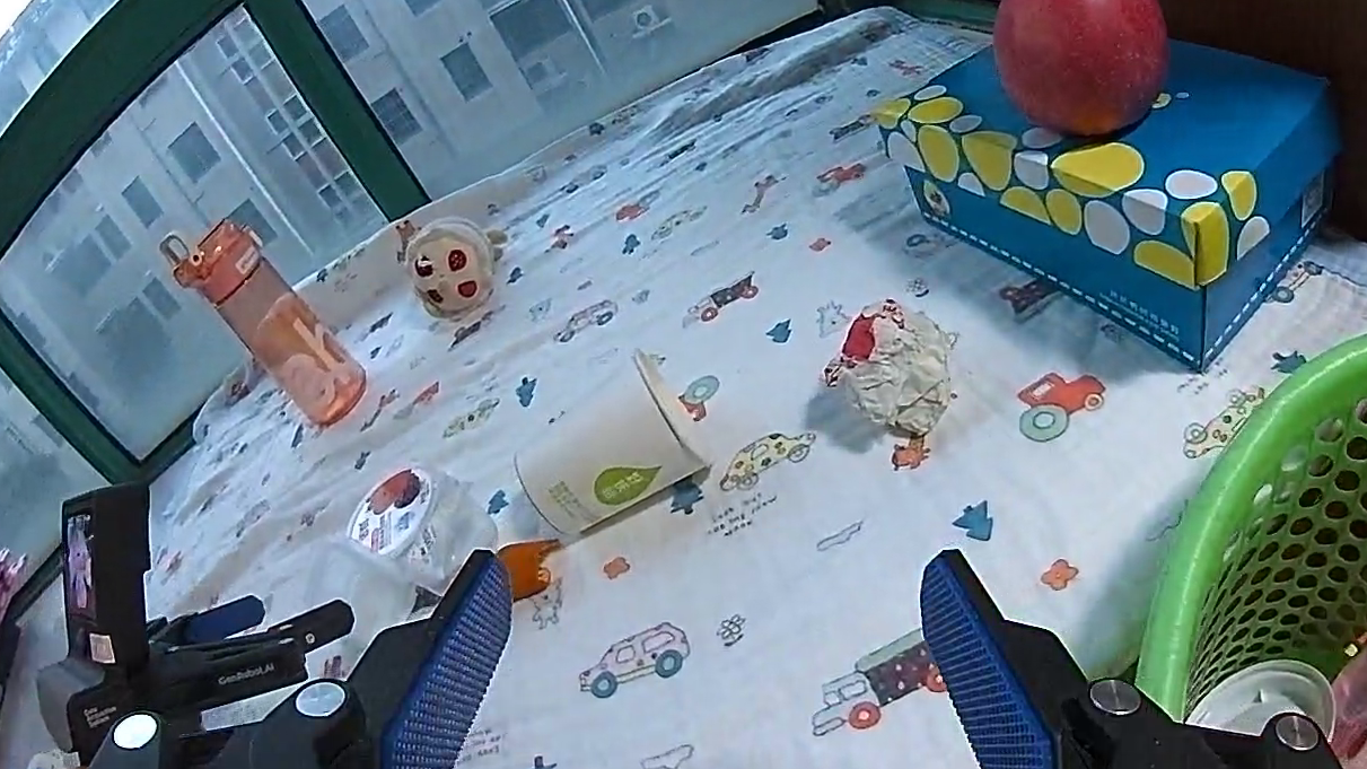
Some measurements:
**Question:** camera frame: the location of the blue box @ (1173,227) relative to the paper cup @ (621,447), as left/right, up/down, forward/back distances? Answer in cm. Count right and down and forward as positive.
**Answer:** [+21.7, -8.9, -10.7]

**Question:** Does the paper cup @ (621,447) measure over 11 centimetres across?
**Answer:** Nope

